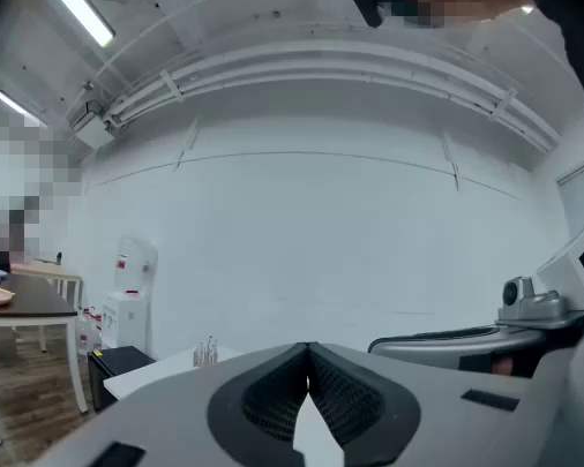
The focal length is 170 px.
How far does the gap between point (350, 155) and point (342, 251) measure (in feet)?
2.461

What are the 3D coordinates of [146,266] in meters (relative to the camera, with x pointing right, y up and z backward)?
(-1.224, -0.242, -1.218)

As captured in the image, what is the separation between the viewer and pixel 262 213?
1.209m

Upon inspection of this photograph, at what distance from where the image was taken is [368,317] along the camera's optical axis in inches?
35.20

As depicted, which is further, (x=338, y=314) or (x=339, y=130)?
(x=339, y=130)

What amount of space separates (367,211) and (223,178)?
1.129 m

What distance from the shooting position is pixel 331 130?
134.1 cm

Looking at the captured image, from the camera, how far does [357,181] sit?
1160mm

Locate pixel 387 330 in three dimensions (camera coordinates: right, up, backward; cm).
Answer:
(56.8, -57.1, -84.8)

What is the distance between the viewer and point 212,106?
69.44 inches

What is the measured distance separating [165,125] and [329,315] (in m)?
2.848

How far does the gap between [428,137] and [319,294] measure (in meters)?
1.609

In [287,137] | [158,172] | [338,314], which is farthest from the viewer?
[158,172]

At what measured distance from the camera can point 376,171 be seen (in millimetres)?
1161

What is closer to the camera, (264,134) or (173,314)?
(173,314)

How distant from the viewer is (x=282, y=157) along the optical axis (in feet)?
4.355

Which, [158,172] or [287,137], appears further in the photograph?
[158,172]

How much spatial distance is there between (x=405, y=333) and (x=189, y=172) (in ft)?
6.907

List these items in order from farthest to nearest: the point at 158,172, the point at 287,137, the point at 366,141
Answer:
the point at 158,172 → the point at 287,137 → the point at 366,141

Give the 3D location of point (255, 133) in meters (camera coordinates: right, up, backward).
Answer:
(-0.328, 0.897, -1.468)

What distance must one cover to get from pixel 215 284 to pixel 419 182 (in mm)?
1629

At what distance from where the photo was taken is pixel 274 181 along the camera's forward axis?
127.1 cm

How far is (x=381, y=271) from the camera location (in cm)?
96.1
